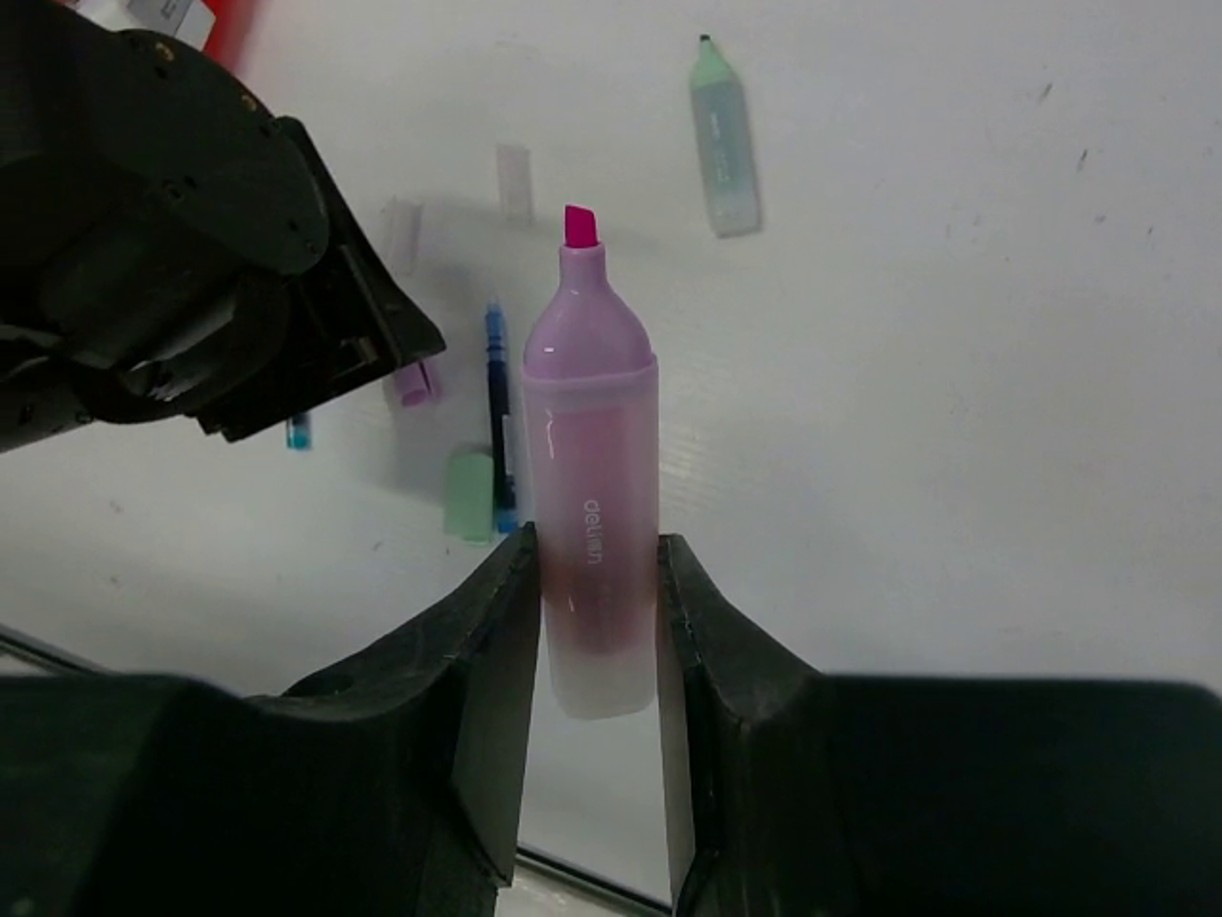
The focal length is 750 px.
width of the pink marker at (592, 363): 2 cm.
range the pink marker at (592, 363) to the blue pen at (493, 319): 27 cm.
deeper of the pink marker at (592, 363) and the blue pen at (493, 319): The blue pen.
